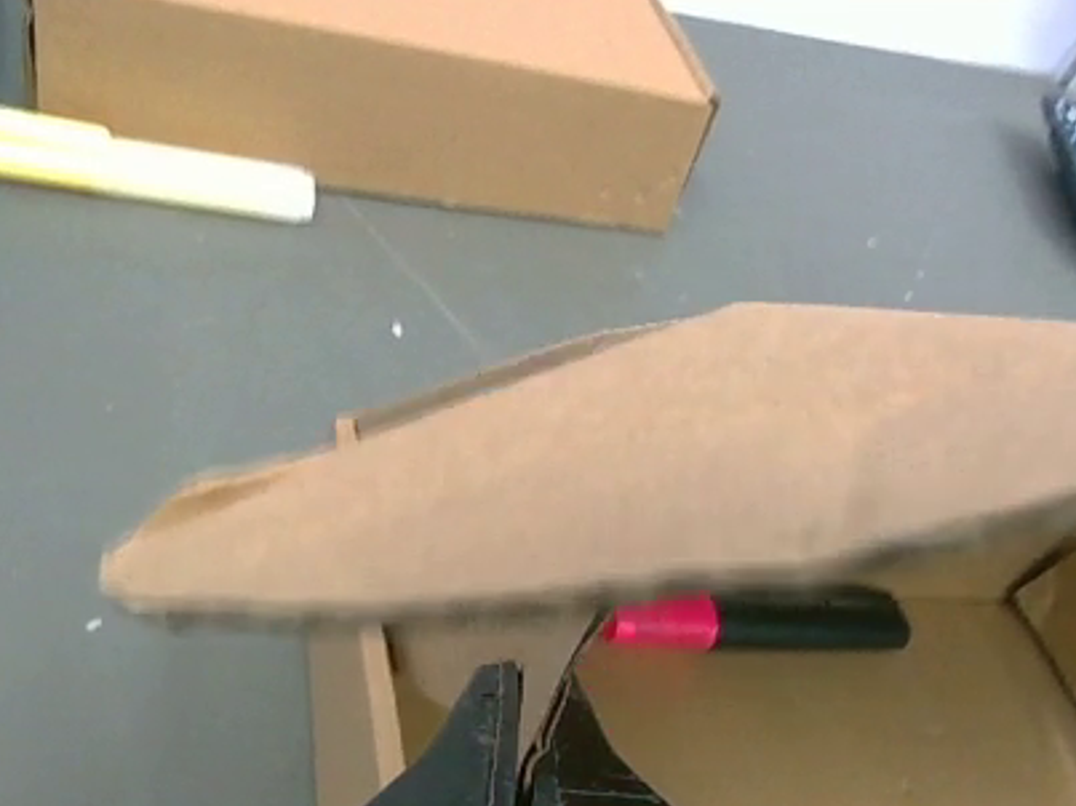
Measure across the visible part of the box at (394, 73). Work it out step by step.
Actual size: about 26.3 cm
Endpoints: (30, 73), (703, 73)
Size in the image = 703 - 30 = 673 px
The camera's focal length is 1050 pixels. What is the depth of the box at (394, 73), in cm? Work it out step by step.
Distance from the camera = focal length * actual size / size in the image = 1050 * 26.3 / 673 = 41.0 cm
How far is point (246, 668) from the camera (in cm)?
27.3
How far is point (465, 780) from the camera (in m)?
0.100
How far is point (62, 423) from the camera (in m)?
0.305
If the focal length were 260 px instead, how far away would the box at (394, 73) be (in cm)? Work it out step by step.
Distance from the camera = focal length * actual size / size in the image = 260 * 26.3 / 673 = 10.2 cm
